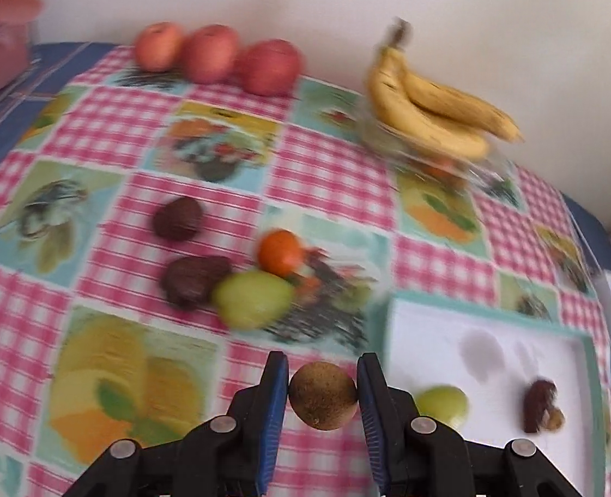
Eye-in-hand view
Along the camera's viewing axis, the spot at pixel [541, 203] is 43 centimeters out.
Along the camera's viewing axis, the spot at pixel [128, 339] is 19 centimeters out.
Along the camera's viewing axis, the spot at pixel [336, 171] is 31 centimeters out.
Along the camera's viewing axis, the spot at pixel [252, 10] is 35 centimeters out.
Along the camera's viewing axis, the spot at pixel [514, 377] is 25 centimeters out.
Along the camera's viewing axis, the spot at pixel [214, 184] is 27 centimeters out.
